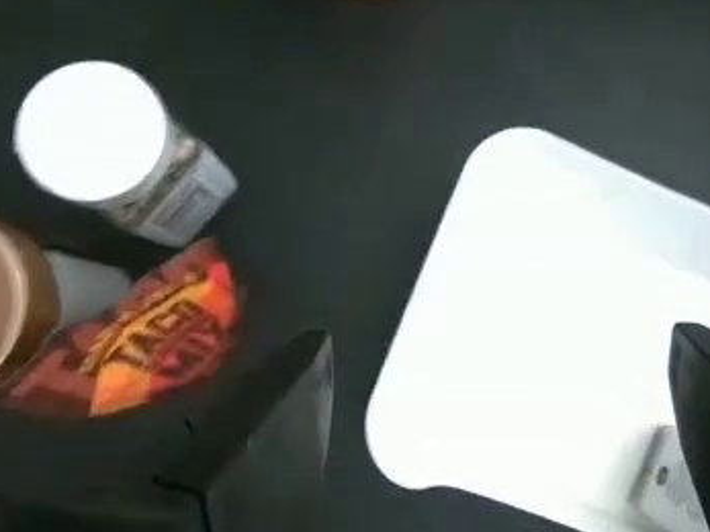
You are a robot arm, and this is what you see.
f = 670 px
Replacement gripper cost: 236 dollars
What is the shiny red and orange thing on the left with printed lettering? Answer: It is a packet of taco mix.
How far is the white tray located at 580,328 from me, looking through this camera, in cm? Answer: 30.8 centimetres
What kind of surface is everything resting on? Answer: The things are resting on a plain, dark grey or black surface.
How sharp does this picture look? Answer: Somewhat blurry, with blown-out whites.
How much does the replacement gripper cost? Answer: The replacement gripper costs 236 dollars.
